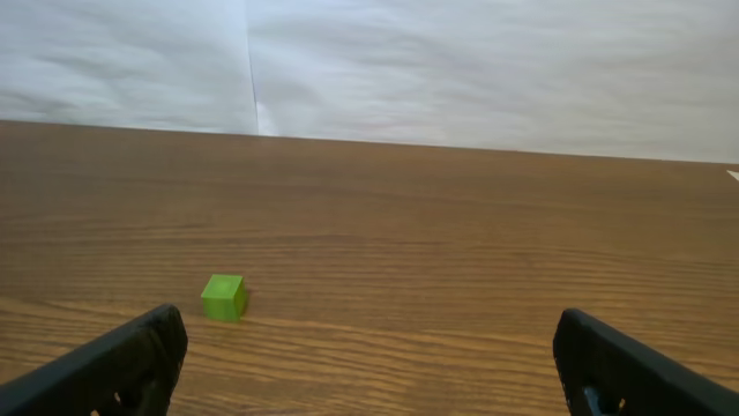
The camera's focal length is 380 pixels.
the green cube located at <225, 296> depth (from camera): 0.302 metres
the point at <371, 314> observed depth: 0.326 metres
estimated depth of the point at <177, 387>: 0.262 metres
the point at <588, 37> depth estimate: 0.541 metres
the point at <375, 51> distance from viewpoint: 0.571 metres
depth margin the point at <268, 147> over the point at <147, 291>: 0.279 metres
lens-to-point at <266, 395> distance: 0.260 metres
